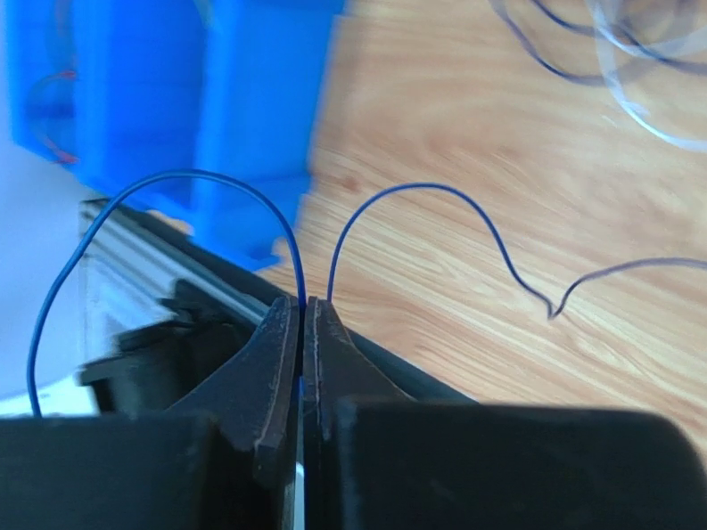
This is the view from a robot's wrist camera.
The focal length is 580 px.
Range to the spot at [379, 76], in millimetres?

401 millimetres

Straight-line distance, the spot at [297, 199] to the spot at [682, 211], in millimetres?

266 millimetres

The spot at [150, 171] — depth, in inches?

19.4 inches

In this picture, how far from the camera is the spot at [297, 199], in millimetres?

465 millimetres

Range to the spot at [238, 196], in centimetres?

39.9 centimetres

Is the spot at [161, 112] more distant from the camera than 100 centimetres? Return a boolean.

false

